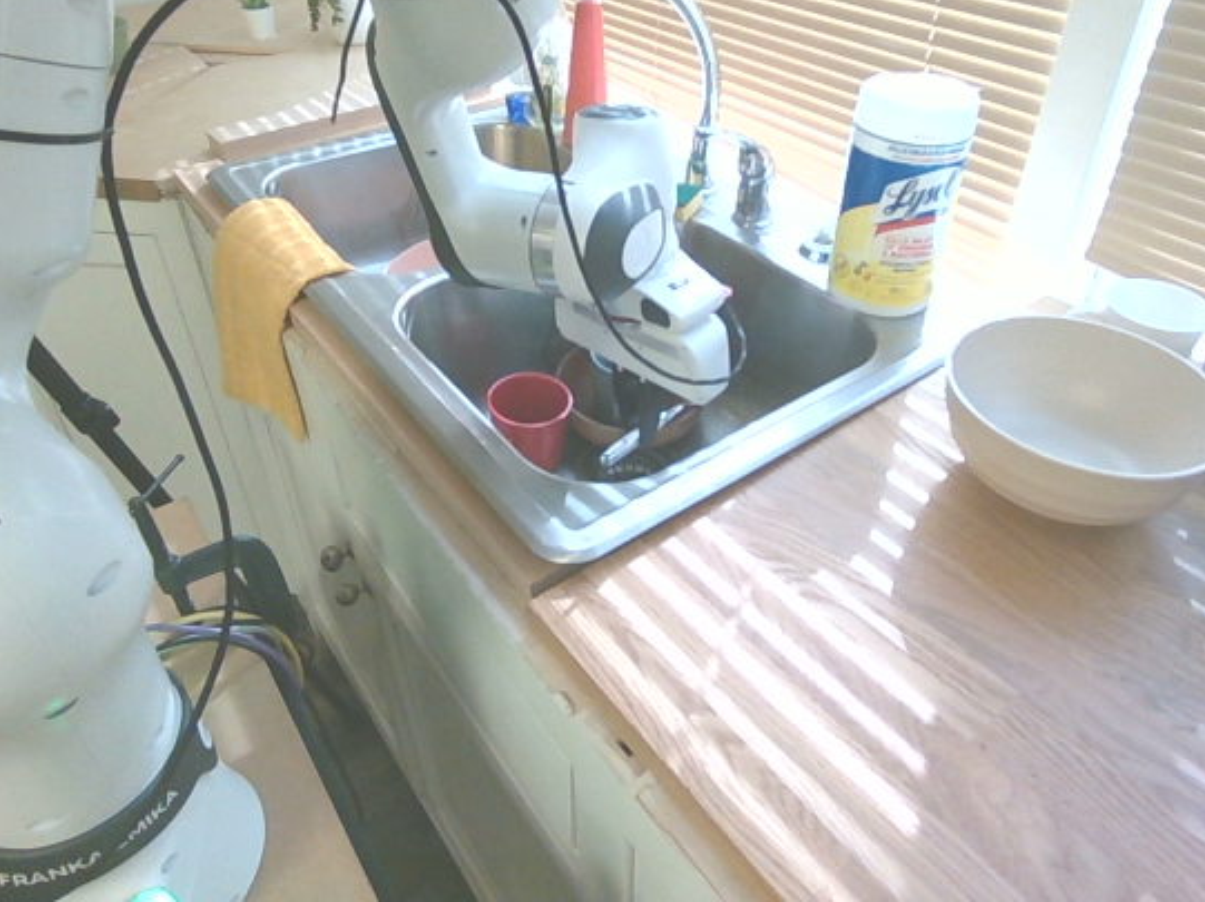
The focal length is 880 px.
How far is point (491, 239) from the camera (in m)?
0.670
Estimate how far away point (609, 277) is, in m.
0.652
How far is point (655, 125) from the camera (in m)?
0.697
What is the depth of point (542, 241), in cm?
65.1
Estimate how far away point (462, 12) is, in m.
0.465
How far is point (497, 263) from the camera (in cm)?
67.7
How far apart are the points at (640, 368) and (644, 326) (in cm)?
6.5
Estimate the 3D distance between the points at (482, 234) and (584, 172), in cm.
9.2
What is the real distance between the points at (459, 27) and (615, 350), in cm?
41.4
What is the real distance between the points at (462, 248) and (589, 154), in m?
0.122
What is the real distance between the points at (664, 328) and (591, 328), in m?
0.125
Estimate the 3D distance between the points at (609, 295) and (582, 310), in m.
0.190
